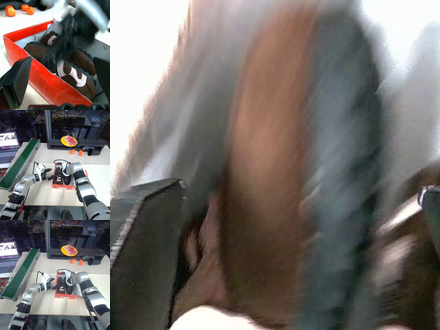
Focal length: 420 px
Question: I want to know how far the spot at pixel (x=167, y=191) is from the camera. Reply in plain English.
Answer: 3.5 inches from the camera.

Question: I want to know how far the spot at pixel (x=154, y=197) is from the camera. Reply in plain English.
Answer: 3.2 inches from the camera.

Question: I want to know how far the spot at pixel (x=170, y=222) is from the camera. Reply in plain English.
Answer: 3.6 inches from the camera.

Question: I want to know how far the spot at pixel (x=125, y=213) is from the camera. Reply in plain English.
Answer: 2.9 inches from the camera.

